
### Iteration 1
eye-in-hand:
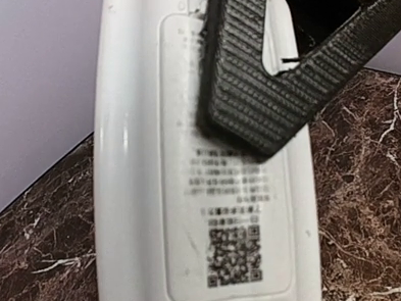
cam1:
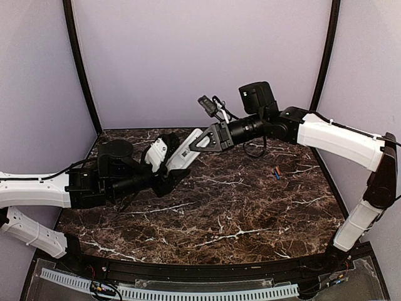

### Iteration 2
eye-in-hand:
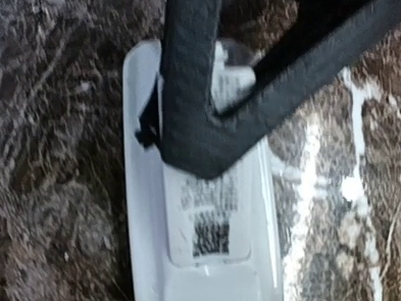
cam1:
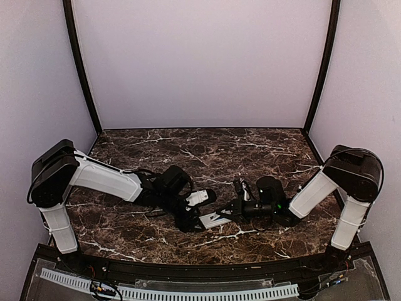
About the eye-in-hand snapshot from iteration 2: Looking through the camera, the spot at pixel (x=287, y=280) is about 5 in away.
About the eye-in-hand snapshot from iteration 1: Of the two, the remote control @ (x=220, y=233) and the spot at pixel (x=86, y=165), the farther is the spot at pixel (x=86, y=165).
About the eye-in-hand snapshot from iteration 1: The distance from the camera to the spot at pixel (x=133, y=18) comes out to 3 in.
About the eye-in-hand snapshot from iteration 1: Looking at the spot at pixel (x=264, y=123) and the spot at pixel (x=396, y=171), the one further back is the spot at pixel (x=396, y=171).
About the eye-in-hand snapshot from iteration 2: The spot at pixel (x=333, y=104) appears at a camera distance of 6 in.
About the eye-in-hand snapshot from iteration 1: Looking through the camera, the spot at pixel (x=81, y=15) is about 24 in away.
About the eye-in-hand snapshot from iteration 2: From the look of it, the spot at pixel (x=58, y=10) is 5 in from the camera.
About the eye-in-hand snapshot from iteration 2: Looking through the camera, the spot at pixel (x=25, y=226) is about 5 in away.
